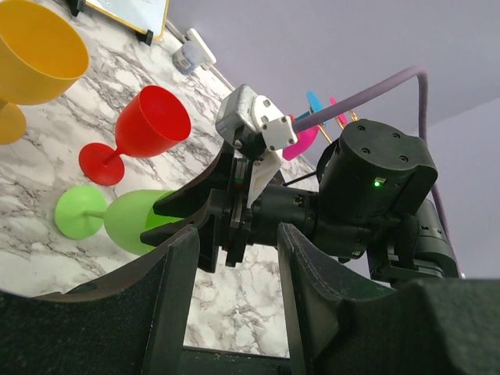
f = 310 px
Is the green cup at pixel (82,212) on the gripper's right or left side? left
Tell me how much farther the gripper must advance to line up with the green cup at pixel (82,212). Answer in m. ~0.17 m
